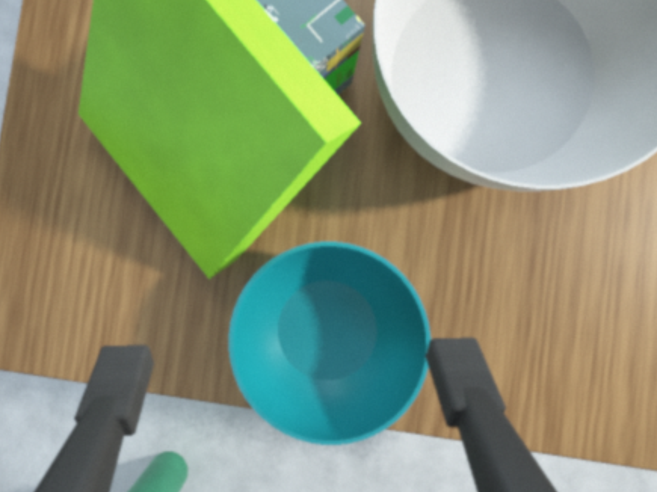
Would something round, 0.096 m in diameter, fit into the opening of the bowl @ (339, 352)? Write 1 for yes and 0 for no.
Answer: 1
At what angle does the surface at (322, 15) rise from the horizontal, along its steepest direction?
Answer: 0°
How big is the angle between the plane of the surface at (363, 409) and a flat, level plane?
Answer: 62°
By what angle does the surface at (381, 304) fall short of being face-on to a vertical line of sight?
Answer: 45°
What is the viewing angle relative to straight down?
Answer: 2°
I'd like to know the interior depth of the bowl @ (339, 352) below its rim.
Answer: 0.051 m
